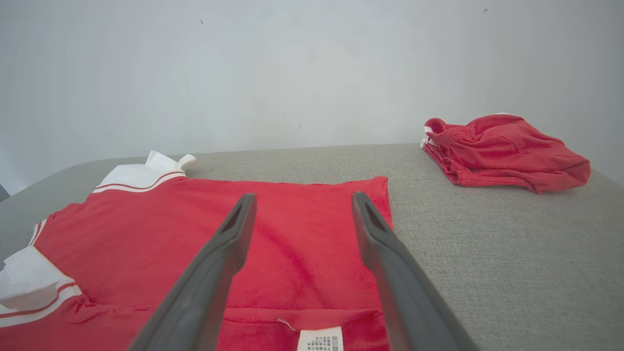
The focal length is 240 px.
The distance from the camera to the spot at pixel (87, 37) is 578mm.
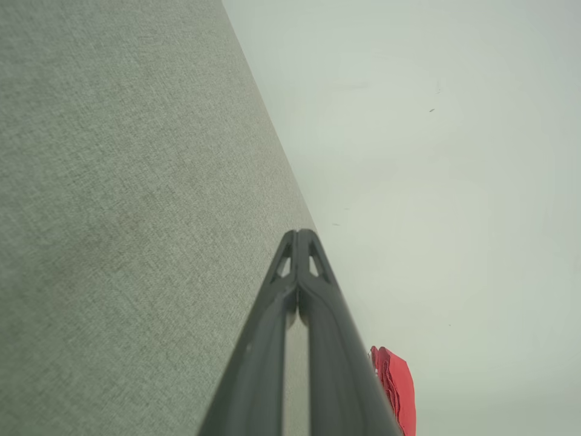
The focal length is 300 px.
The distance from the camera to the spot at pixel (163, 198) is 184mm.
